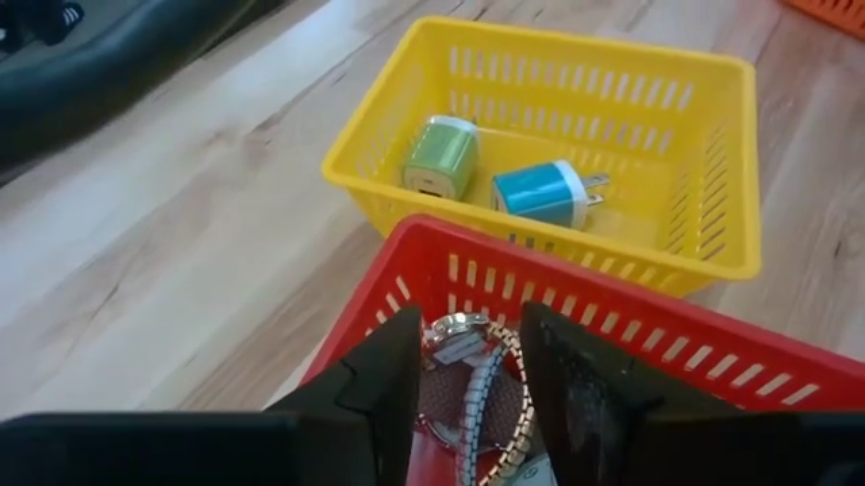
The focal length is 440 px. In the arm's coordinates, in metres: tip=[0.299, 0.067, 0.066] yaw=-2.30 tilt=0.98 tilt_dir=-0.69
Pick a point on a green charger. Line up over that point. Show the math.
Green charger: at (442, 157)
Spot straight below the gripper: (475, 376)
Error right in the image: about -0.010 m
Error up in the image: about 0.104 m
Image right, in the arm's axes = (cos(yaw), sin(yaw)) = (cos(-2.30), sin(-2.30)) = (-0.666, -0.746)
Image up, in the arm's axes = (-sin(yaw), cos(yaw)) = (0.746, -0.666)
Move = error right * image right + error up * image up = -0.010 * (-0.666, -0.746) + 0.104 * (0.746, -0.666) = (0.084, -0.062) m
New position = tip + move = (0.299, 0.067) + (0.084, -0.062) = (0.383, 0.005) m
Length of the move = sqrt(0.084^2 + (-0.062)^2) = 0.104 m
Lined up before the move (within 0.02 m)? 0.104 >= 0.02, so no
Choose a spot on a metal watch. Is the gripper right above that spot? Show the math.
Metal watch: at (476, 393)
Spot straight below the gripper: (475, 376)
Error right in the image: about 0.000 m
Error up in the image: about -0.004 m
Image right, in the arm's axes = (cos(yaw), sin(yaw)) = (cos(-2.30), sin(-2.30)) = (-0.666, -0.746)
Image up, in the arm's axes = (-sin(yaw), cos(yaw)) = (0.746, -0.666)
Move = error right * image right + error up * image up = 0.000 * (-0.666, -0.746) + (-0.004) * (0.746, -0.666) = (-0.003, 0.003) m
New position = tip + move = (0.299, 0.067) + (-0.003, 0.003) = (0.296, 0.070) m
Length of the move = sqrt((-0.003)^2 + 0.003^2) = 0.004 m
Lined up (within 0.02 m)? 0.004 < 0.02, so yes
